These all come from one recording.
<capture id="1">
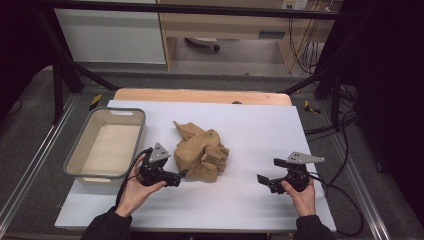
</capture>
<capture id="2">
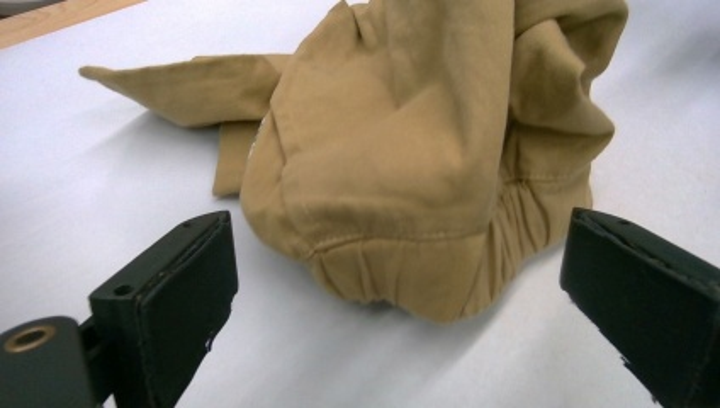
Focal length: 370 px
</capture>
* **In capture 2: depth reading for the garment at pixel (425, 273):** 12.7 cm
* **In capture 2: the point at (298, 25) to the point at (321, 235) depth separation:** 16.5 cm
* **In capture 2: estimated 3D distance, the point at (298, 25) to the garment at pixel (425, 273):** 24.9 cm
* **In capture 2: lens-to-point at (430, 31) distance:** 14.0 cm
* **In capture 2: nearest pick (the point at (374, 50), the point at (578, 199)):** The point at (578, 199)
